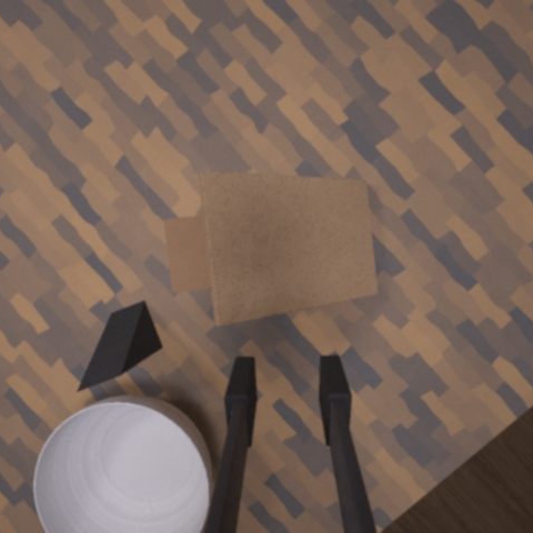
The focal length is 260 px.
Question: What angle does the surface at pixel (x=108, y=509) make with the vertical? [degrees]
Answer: 51

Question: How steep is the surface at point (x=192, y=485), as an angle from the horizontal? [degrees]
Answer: 34

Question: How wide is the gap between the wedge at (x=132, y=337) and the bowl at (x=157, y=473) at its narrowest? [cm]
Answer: 2.3

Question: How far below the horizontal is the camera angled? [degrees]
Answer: 84

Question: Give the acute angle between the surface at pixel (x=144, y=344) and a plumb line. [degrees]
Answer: 0

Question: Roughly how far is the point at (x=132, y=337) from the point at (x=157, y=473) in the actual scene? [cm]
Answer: 17.6

